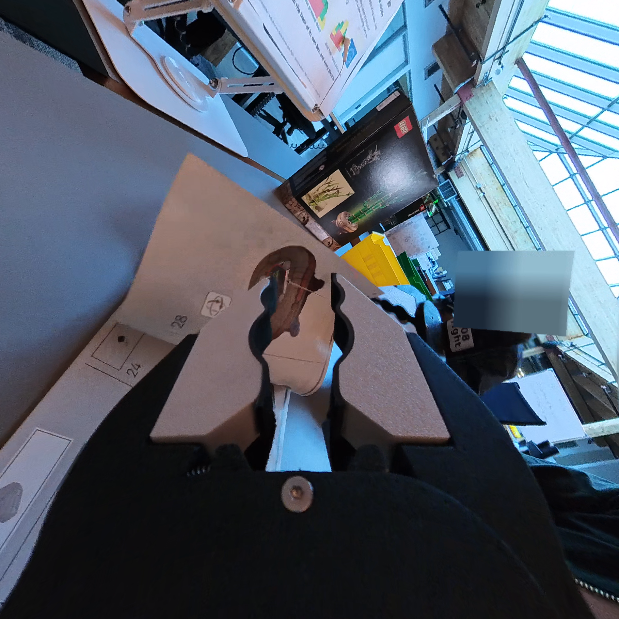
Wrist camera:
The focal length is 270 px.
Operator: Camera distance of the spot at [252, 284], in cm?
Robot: 17.5
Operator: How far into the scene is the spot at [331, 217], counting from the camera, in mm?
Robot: 569
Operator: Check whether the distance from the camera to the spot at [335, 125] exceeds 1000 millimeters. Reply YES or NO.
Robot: YES
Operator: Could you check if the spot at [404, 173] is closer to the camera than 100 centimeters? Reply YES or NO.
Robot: YES
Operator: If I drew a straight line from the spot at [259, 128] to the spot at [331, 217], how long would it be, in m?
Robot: 0.273
